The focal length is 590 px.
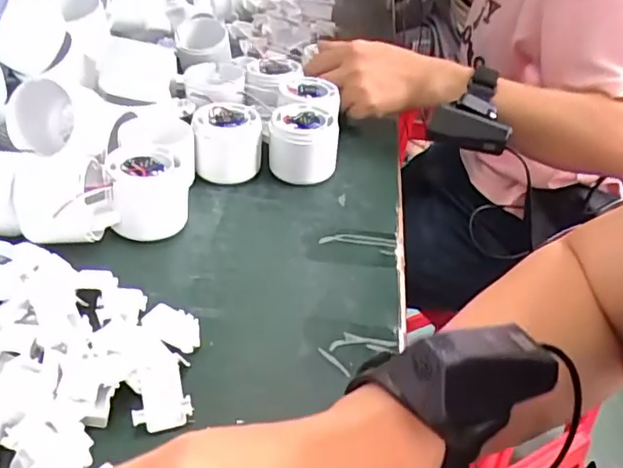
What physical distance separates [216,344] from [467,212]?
497mm

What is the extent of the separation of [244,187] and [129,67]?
15.1 cm

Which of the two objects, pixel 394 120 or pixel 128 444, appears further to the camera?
pixel 394 120

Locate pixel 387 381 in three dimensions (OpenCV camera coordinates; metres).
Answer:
(0.034, 0.066, 0.266)

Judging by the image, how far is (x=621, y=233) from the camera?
315 millimetres

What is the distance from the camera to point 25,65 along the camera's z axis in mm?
483

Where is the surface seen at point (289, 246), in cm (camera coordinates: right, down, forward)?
(-1.6, 0.9, 44.1)

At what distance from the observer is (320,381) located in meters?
0.34

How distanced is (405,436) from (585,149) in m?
0.41

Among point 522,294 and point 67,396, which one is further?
point 522,294

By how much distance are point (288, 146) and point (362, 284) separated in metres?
0.14

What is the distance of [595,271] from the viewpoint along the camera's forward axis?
327 mm

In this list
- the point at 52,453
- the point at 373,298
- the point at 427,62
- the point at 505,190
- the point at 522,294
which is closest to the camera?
the point at 52,453

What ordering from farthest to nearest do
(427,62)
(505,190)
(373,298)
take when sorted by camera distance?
(505,190) → (427,62) → (373,298)

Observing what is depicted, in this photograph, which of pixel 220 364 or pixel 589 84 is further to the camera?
pixel 589 84

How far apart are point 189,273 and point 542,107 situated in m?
0.35

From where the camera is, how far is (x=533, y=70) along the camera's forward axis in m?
0.71

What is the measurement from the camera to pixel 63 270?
387 millimetres

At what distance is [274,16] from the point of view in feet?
2.70

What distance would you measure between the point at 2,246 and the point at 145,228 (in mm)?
93

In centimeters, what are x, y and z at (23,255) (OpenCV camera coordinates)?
(-19.0, 1.4, 39.0)

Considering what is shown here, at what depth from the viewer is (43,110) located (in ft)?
1.42

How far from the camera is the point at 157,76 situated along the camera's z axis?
0.53 metres
